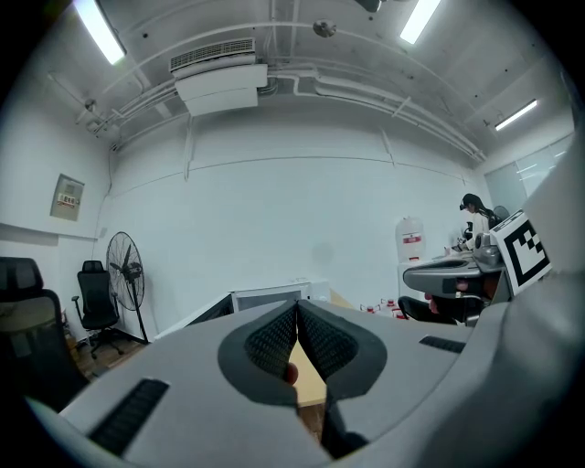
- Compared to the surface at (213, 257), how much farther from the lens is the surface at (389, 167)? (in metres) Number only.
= 0.33
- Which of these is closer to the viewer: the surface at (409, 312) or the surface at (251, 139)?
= surface at (409, 312)
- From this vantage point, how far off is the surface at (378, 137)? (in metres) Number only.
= 1.56
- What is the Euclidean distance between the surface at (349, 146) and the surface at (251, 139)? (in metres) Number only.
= 1.17
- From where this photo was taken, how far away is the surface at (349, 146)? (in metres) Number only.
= 1.47
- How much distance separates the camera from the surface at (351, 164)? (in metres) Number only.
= 1.44
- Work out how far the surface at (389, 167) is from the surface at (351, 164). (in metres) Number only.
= 0.60
